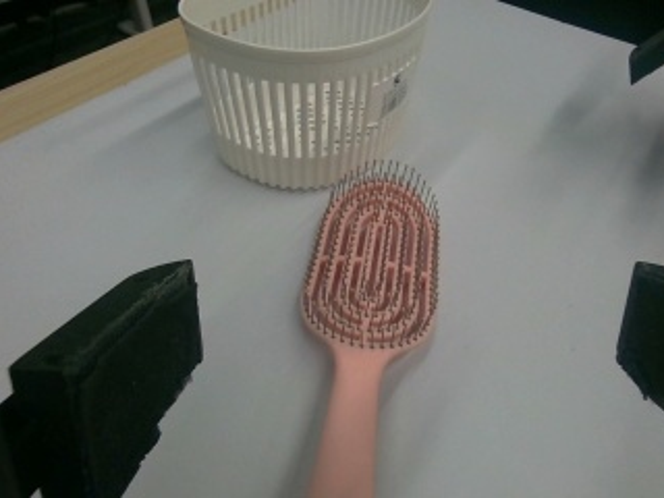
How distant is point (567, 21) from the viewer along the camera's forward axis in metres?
0.543

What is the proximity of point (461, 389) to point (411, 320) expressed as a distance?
42mm

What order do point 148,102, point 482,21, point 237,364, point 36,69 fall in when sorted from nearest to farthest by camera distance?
point 237,364 < point 148,102 < point 482,21 < point 36,69

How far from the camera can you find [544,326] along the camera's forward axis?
24.6 cm

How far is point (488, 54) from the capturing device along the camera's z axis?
0.442 m

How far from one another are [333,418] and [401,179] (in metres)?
0.183

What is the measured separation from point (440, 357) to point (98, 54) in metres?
0.426

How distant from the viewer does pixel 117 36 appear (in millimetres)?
1727

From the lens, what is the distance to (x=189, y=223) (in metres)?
0.288

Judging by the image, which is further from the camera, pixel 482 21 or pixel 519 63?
pixel 482 21

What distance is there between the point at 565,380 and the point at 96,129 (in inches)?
13.85

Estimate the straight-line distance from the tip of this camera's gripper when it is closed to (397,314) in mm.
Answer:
124

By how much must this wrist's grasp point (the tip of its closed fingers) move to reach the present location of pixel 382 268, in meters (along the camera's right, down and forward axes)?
(0.010, 0.004, 0.142)

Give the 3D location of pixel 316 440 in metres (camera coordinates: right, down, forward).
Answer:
(-0.007, 0.088, 0.206)

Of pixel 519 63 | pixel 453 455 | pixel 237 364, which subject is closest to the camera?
pixel 453 455

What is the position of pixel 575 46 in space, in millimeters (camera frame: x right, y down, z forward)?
(262, -218, 461)

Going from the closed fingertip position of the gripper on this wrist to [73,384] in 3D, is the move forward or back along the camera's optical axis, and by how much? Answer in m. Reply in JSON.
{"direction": "back", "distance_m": 0.053}

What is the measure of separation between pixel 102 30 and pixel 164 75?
5.480 ft

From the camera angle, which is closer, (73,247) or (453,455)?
(453,455)

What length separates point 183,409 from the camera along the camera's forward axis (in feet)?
0.702

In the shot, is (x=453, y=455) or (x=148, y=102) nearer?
(x=453, y=455)

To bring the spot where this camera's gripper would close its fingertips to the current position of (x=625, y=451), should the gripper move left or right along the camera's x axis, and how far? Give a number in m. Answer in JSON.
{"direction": "right", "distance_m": 0.121}

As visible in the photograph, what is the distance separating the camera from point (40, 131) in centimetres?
33.8

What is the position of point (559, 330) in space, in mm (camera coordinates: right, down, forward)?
(129, 47, 245)

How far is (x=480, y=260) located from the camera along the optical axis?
10.88 inches

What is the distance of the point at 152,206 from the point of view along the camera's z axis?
0.971ft

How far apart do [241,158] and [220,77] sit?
58mm
